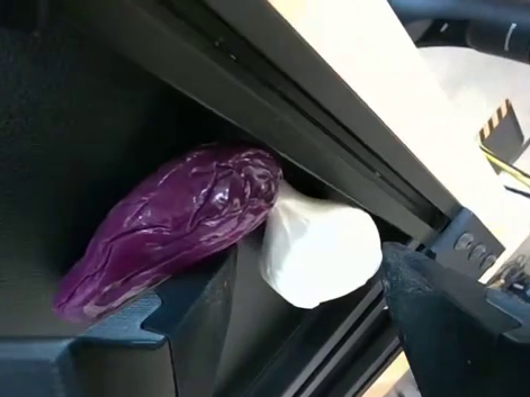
the purple vegetable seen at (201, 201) offset from gripper (L/R)	Left: 0.03 metres.
the purple vegetable vertical misalignment, end effector frame	Up: 0.03 metres.
